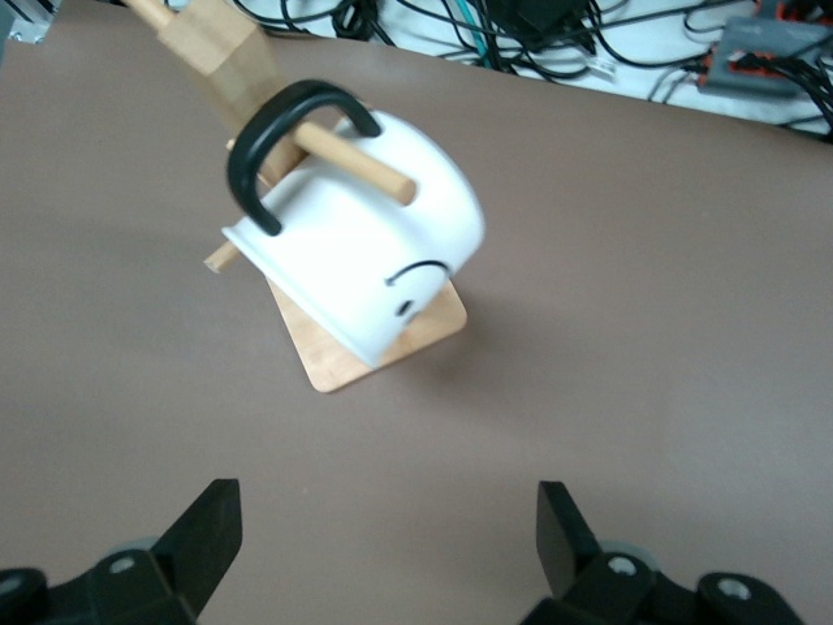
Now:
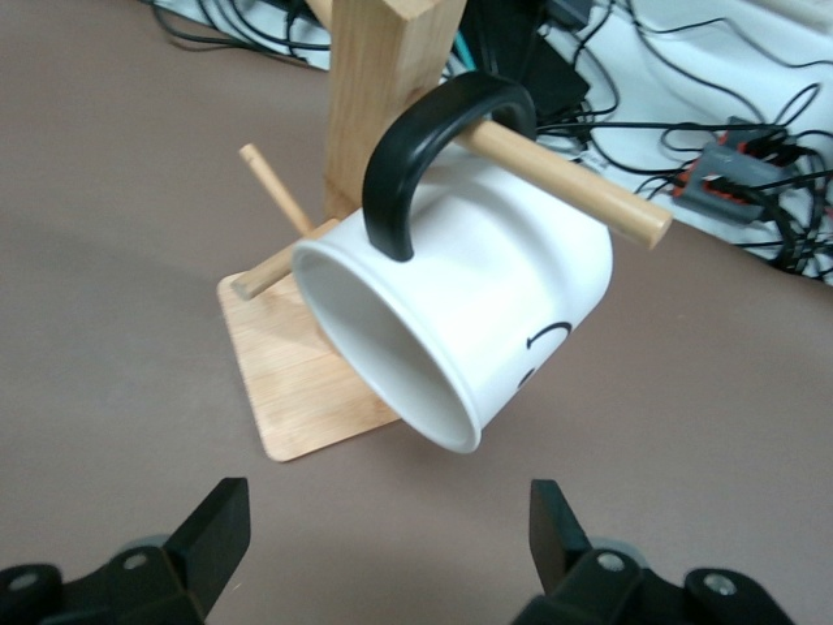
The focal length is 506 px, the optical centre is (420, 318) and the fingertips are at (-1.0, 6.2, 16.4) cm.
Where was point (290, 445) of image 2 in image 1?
[331, 379]
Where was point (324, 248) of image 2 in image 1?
[229, 233]
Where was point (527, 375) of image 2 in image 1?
[403, 306]
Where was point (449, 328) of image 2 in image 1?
[314, 280]
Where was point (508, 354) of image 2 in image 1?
[371, 295]
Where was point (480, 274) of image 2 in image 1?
[338, 235]
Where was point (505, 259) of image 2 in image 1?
[359, 220]
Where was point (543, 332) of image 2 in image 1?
[404, 271]
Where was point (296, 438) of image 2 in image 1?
[334, 372]
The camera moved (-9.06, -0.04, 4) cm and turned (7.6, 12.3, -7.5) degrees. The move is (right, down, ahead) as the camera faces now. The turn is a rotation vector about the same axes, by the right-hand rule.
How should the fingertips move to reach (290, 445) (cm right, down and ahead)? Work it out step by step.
Same point in image 1: (331, 379)
Lens distortion: small
Corrected for the turn = (331, 379) rotated by (-7.6, -12.3, 7.5) degrees = (196, 434)
Disparity in x = 196 - 290 = -94 px
Pixels from centre = 196 - 420 = -224 px
Depth = (focal length × move right - pixels from centre × move ahead) / disparity = (506 × (-9.06) - (-224) × 4) / (-94) = (-4584.36 - (-896)) / (-94) = -3688.36 / (-94) = 39.2 cm
Right of the camera = (x - centre x) × depth / focal length = (290 - 420) × 39.2 / 506 = -10.1 cm
Down from the camera = (y - centre y) × depth / focal length = (445 - 318) × 39.2 / 506 = 9.8 cm
From the fingertips = (right, down, depth) - fingertips = (-10.1, 9.8, 39.2) - (-1.0, 6.2, 16.4) = (-9.1, 3.6, 22.8) cm
Between the fingers? no
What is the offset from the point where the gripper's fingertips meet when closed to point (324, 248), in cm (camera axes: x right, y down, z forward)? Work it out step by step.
Same point in image 1: (229, 233)
Lens distortion: small
Corrected for the turn = (229, 233) rotated by (-7.6, -12.3, 7.5) degrees = (107, 262)
Disparity in x = 107 - 324 = -217 px
Pixels from centre = 107 - 420 = -313 px
Depth = (focal length × move right - pixels from centre × move ahead) / disparity = (506 × (-9.06) - (-313) × 4) / (-217) = (-4584.36 - (-1252)) / (-217) = -3332.36 / (-217) = 15.4 cm
Right of the camera = (x - centre x) × depth / focal length = (324 - 420) × 15.4 / 506 = -2.9 cm
Down from the camera = (y - centre y) × depth / focal length = (248 - 318) × 15.4 / 506 = -2.1 cm
From the fingertips = (right, down, depth) - fingertips = (-2.9, -2.1, 15.4) - (-1.0, 6.2, 16.4) = (-1.9, -8.3, -1.0) cm
Between the fingers? no
